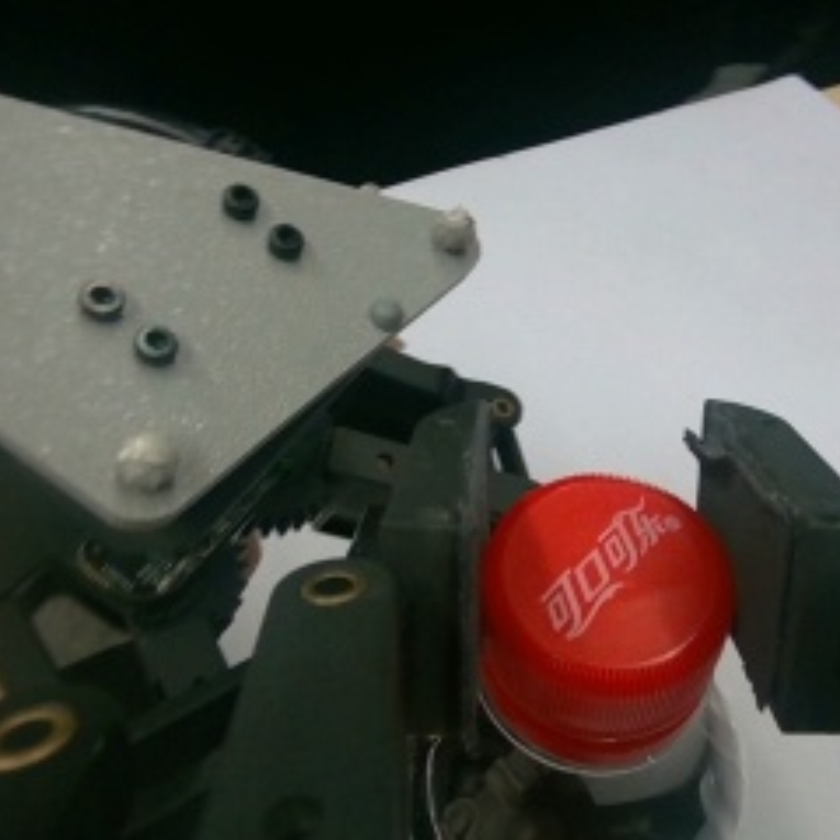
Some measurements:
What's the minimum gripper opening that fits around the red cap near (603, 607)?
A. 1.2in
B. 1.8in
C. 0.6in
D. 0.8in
A

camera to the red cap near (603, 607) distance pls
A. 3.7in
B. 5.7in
A

